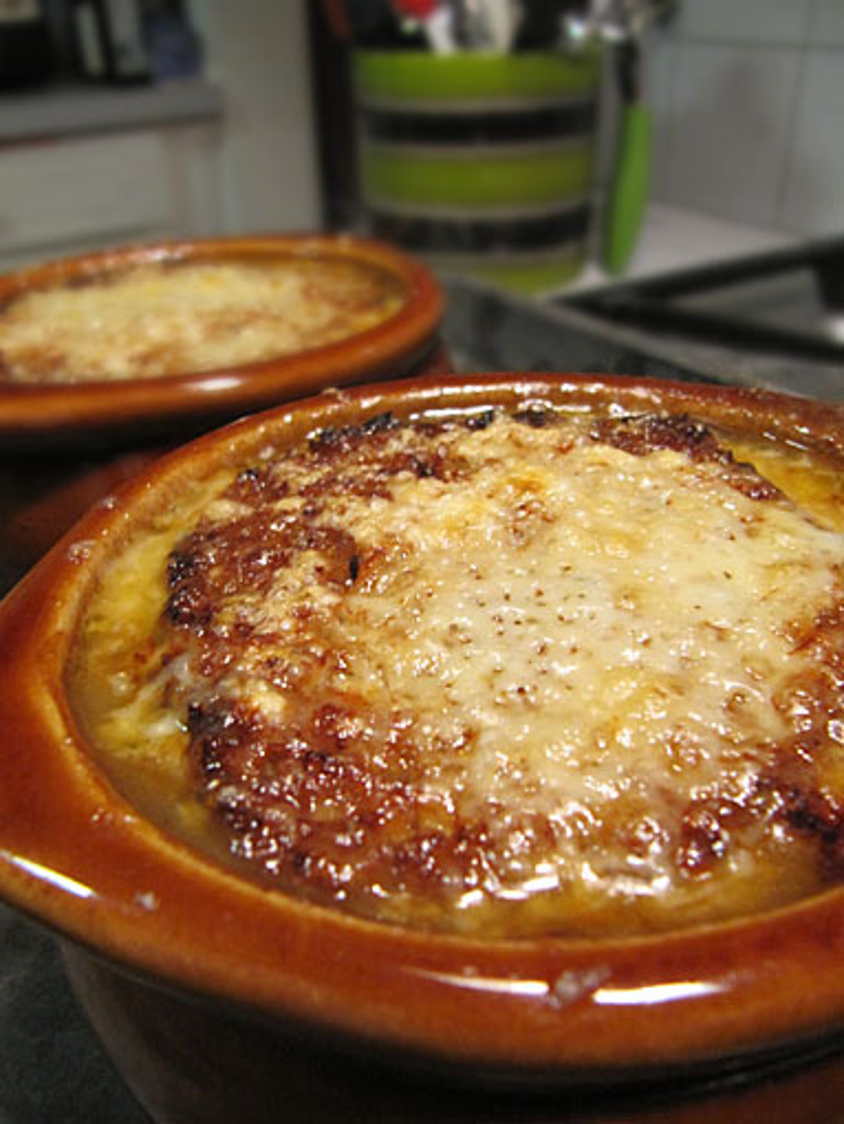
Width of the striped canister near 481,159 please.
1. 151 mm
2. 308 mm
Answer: 1
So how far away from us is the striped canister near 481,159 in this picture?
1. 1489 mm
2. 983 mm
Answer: 2
